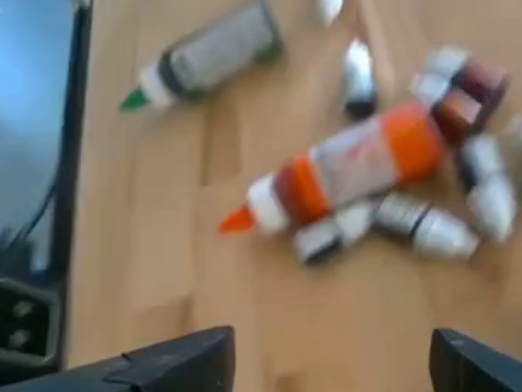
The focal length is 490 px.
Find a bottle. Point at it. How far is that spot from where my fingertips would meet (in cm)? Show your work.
Where the fingertips would meet: pixel (339, 346), depth ≈ 10.9 cm
Bottle: pixel (240, 41), depth ≈ 30.0 cm
Forward = object depth - fingertip depth = 30.0 - 10.9 = 19.1 cm
Right of the fingertips ≈ -4.4 cm
Down from the fingertips ≈ -15.7 cm
Straight-line distance = √(forward² + right² + down²) = √(19.1² + (-4.4)² + (-15.7)²) = 25.1 cm
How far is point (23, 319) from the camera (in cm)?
27.7
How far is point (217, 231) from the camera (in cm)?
28.8
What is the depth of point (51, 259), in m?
0.324
